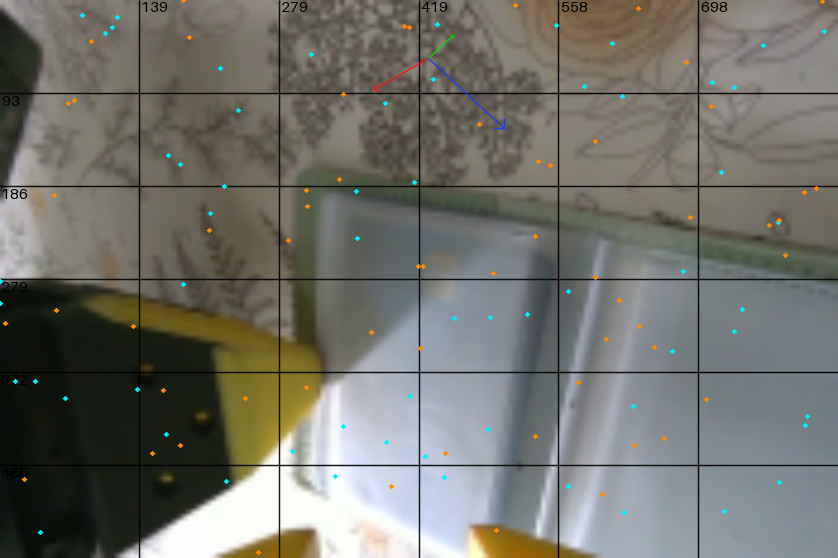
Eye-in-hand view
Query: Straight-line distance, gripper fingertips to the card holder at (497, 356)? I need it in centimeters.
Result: 5.4 cm.
